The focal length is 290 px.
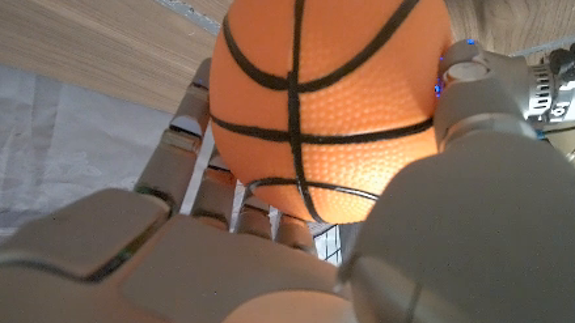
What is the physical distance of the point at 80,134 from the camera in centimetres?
43.8

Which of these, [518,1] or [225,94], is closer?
[225,94]

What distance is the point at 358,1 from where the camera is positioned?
0.312 ft

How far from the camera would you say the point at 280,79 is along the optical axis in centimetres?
10.0

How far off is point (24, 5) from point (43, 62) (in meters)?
0.113

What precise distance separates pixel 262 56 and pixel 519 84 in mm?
260

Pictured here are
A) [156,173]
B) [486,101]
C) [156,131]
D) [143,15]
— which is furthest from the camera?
[156,131]

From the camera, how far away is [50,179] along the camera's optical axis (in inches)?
15.71

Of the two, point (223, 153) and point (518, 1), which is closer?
point (223, 153)

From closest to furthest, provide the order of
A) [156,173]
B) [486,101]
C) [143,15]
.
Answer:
[486,101] < [156,173] < [143,15]

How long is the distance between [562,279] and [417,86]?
0.218ft

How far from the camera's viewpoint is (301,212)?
0.119m

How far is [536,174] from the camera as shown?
0.161 feet

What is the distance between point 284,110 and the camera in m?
0.101

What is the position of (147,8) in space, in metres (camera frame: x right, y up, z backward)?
(-0.143, 0.144, -0.299)

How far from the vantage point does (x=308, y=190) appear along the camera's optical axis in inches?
4.35

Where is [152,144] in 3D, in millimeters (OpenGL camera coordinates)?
(-244, 28, -525)

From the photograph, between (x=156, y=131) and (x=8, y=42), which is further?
(x=156, y=131)

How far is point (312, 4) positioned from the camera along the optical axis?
0.321 ft

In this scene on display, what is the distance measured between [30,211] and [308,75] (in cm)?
45.0

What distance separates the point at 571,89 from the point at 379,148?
0.238 m

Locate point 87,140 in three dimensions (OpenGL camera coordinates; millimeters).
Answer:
(-306, 29, -442)

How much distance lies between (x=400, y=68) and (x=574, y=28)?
43.4cm
